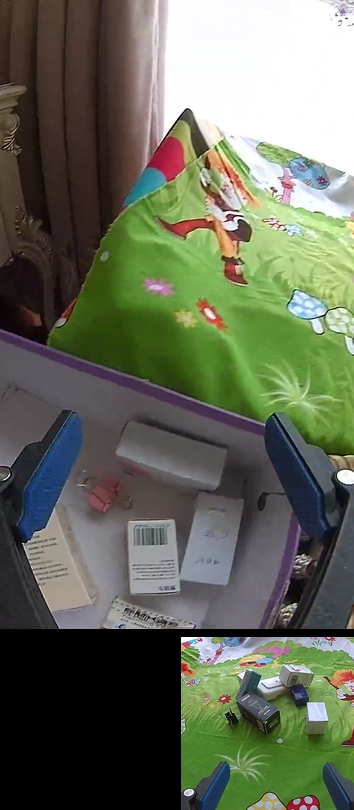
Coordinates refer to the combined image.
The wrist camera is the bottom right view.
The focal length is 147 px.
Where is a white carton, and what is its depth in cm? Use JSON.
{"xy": [316, 717], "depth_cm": 23.9}
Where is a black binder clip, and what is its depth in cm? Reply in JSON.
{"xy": [230, 717], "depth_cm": 28.2}
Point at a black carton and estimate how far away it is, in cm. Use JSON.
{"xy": [259, 716], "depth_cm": 25.2}
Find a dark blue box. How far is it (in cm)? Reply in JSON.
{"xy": [299, 695], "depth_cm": 30.0}
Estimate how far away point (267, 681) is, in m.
0.339
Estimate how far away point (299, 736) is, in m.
0.266
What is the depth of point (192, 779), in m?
0.227
